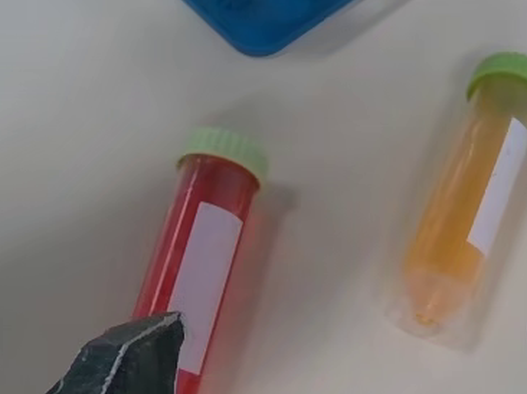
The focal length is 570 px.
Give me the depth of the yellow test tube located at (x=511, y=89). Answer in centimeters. 23.9 centimeters
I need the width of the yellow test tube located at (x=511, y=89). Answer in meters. 0.029 meters
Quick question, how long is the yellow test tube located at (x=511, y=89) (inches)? 5.0 inches
